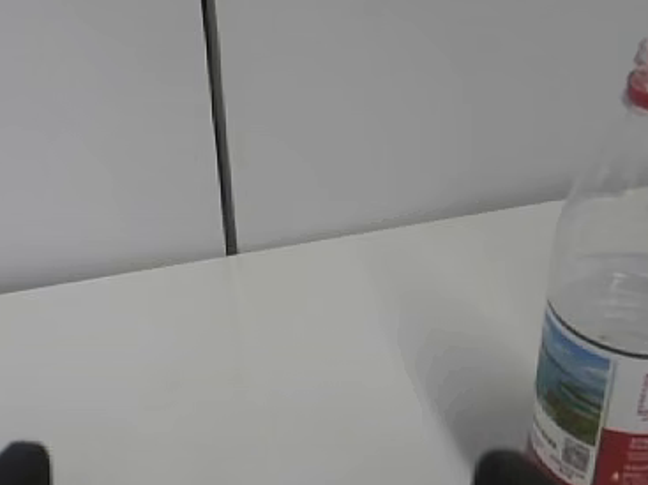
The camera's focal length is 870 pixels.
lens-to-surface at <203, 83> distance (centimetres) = 54.1
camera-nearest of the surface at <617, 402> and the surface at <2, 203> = surface at <617, 402>
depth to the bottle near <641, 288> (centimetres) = 29.8
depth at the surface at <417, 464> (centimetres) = 42.0
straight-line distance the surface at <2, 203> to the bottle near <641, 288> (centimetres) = 39.7
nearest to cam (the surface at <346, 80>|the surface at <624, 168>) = surface at <624, 168>
